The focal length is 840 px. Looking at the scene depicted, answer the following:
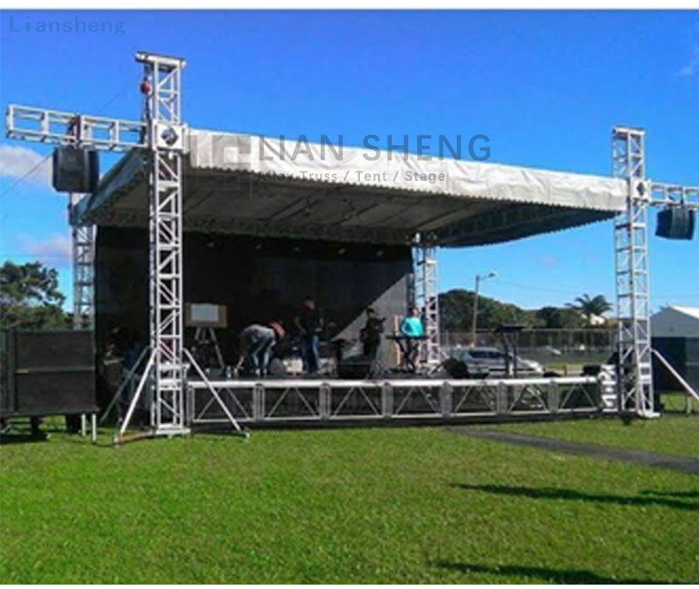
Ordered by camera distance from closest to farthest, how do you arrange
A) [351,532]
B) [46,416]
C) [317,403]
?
[351,532], [46,416], [317,403]

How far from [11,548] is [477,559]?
315 cm

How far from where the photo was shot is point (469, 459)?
410 inches

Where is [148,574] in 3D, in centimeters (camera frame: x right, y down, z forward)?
(-123, 171, 512)

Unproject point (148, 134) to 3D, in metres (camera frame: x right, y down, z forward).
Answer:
(-3.15, -2.51, 13.13)

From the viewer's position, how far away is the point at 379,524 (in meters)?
6.55

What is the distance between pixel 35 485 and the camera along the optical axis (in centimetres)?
825

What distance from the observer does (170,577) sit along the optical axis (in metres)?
5.07

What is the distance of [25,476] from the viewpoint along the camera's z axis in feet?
28.8

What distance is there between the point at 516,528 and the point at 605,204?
11.2 metres

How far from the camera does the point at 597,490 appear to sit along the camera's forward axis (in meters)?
8.20

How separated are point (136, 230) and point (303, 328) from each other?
17.1ft

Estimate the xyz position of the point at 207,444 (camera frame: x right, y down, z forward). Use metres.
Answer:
(-1.99, 2.10, 11.75)

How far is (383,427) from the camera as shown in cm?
1433

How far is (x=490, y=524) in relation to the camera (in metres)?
6.60

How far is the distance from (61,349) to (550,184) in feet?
30.5

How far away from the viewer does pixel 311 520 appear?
668 centimetres

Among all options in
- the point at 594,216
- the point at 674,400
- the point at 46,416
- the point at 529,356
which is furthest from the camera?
the point at 529,356

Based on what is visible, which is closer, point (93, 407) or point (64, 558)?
point (64, 558)

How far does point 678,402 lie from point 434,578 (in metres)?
18.6

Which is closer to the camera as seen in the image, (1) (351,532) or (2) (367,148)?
(1) (351,532)

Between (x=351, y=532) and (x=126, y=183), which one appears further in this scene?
(x=126, y=183)

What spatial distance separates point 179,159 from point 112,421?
4742 millimetres
